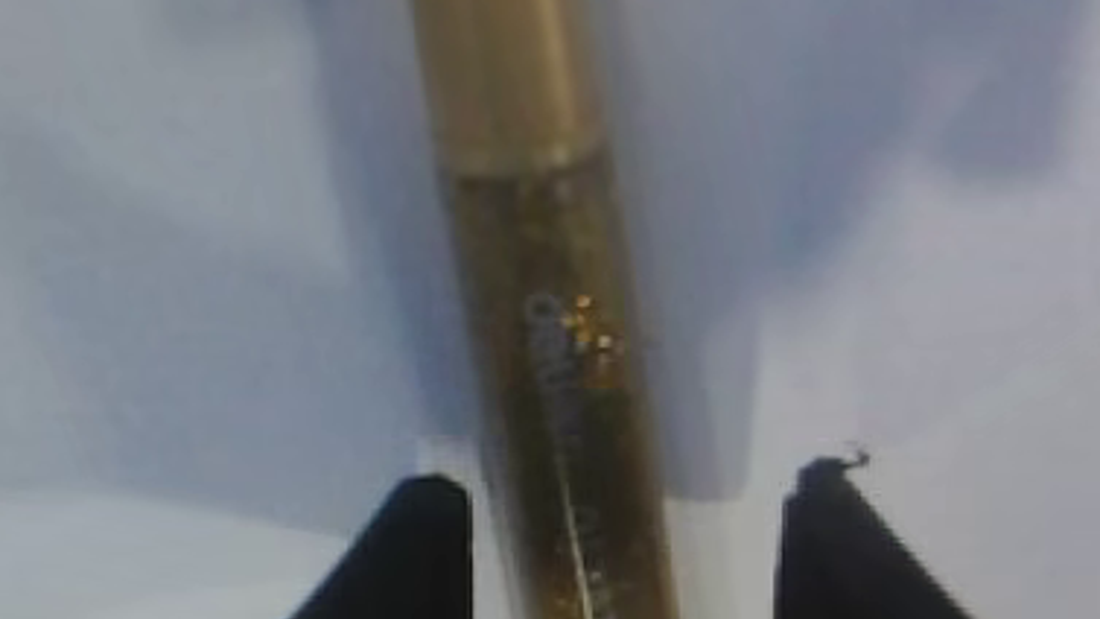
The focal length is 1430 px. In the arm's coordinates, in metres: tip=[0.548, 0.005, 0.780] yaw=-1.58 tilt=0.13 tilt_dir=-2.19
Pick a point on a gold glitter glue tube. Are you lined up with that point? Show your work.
Gold glitter glue tube: pixel (541, 337)
Going straight down, the gripper lands at: (626, 561)
Gap right in the picture ≈ -0.006 m
Gap up in the picture ≈ 0.023 m
Picture right, in the arm's axes = (cos(yaw), sin(yaw)) = (cos(-1.58), sin(-1.58)) = (-0.009, -1.000)
Picture up, in the arm's axes = (-sin(yaw), cos(yaw)) = (1.000, -0.009)
Move = gap right × picture right + gap up × picture up = -0.006 × (-0.009, -1.000) + 0.023 × (1.000, -0.009) = (0.023, 0.006) m
New position = tip + move = (0.548, 0.005) + (0.023, 0.006) = (0.571, 0.011) m
Distance to move = √(0.023² + 0.006²) = 0.024 m
Lined up (within 0.02 m)? 0.024 ≥ 0.02, so no
